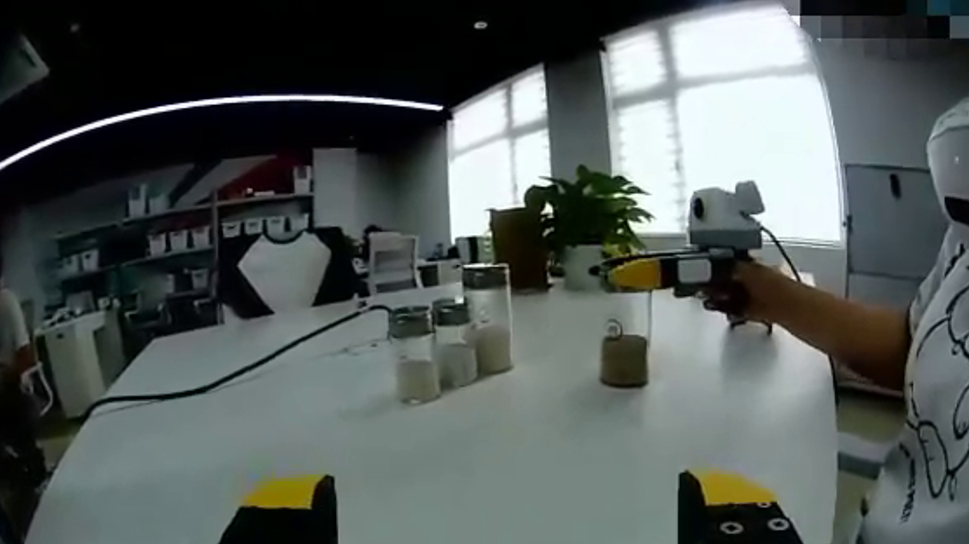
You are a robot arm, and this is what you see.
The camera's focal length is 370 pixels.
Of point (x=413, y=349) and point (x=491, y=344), point (x=491, y=344) is lower.
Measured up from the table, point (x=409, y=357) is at 47 millimeters.
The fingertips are 76 millimeters off the table.
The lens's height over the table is 150 millimeters.
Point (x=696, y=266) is 125 millimeters above the table.
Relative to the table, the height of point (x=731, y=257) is 133 millimeters.
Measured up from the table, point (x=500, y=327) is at 54 millimeters.
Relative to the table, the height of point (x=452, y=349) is 42 millimeters.
